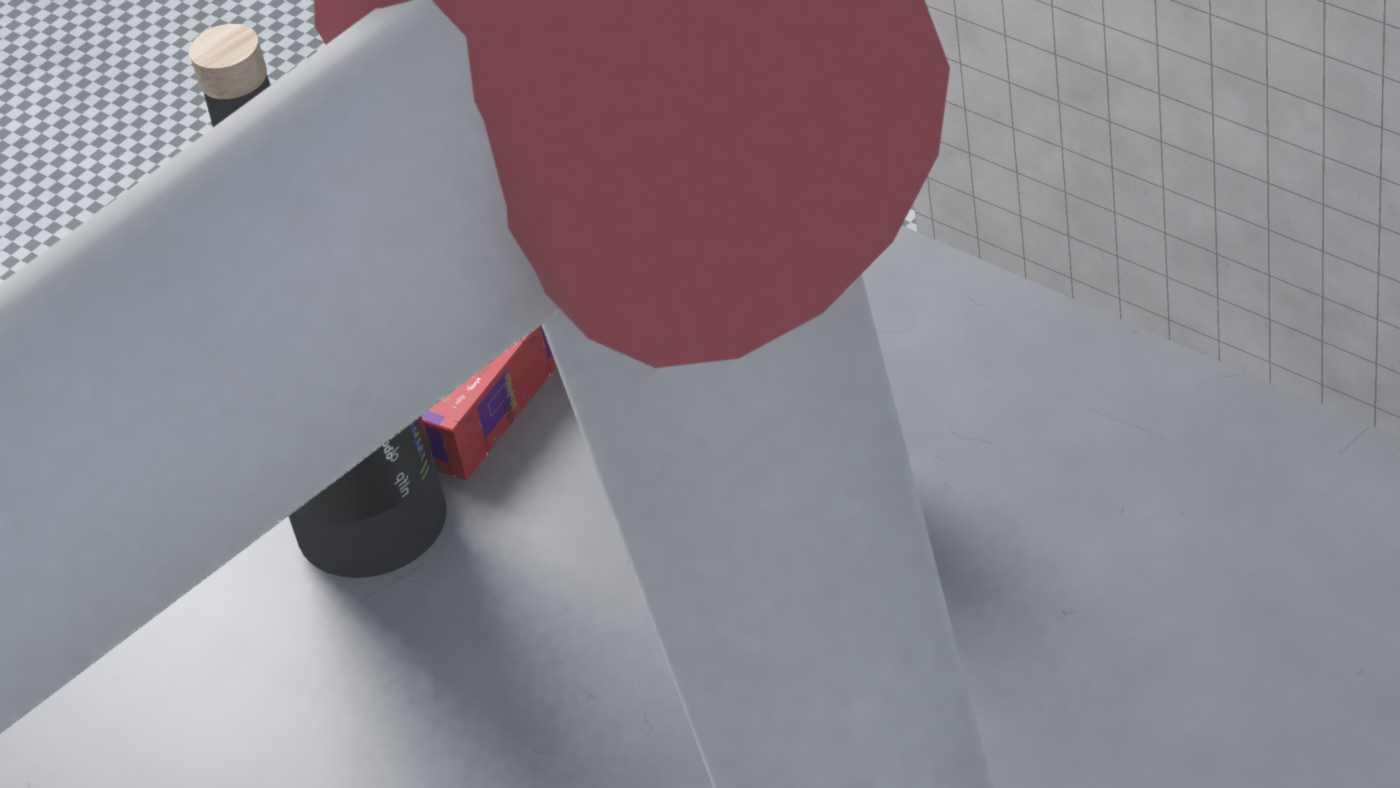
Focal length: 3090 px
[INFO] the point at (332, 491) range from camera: 1.5 m.
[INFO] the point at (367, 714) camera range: 1.4 m.
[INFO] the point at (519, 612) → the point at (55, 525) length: 0.9 m.
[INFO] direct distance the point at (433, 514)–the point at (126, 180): 1.4 m.
